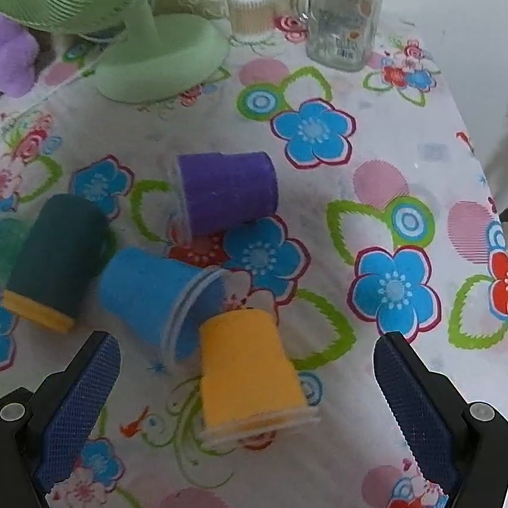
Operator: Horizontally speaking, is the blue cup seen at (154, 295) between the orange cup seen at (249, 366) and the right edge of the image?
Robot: no
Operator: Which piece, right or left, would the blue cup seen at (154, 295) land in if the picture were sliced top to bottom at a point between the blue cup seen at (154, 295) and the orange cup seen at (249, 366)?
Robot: left
